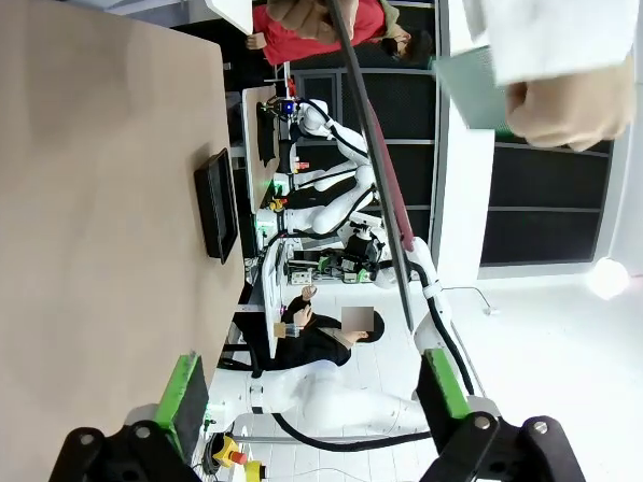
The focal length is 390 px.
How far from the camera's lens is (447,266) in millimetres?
5082

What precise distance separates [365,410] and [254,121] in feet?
4.566

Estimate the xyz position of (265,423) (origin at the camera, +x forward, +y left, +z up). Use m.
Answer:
(3.127, 0.485, -1.589)

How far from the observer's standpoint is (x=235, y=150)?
5.824ft

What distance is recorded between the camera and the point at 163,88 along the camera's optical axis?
0.475 metres

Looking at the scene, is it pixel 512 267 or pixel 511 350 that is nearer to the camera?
pixel 511 350

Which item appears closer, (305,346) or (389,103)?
(305,346)

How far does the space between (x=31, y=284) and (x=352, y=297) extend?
473.6 centimetres

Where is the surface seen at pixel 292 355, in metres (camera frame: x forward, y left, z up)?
(2.503, 0.191, -0.758)

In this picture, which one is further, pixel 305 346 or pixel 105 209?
pixel 305 346

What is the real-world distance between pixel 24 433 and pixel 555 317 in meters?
5.223

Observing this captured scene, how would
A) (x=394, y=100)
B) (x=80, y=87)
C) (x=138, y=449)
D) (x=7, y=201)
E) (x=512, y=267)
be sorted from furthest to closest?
(x=512, y=267)
(x=394, y=100)
(x=80, y=87)
(x=7, y=201)
(x=138, y=449)

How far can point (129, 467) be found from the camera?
8.4 centimetres

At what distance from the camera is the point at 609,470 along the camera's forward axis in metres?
2.226

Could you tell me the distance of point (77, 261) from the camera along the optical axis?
288 mm

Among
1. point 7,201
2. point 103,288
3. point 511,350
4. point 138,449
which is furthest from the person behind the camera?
point 511,350

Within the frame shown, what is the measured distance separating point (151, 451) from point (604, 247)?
21.208 ft

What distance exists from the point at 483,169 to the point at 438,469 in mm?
4969

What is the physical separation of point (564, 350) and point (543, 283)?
1.495m

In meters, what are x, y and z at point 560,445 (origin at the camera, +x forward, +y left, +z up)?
(0.082, -0.065, -0.055)

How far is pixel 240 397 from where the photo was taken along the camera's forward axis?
89.2cm

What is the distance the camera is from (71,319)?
27.3 cm

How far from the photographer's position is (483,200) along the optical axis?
15.458 feet
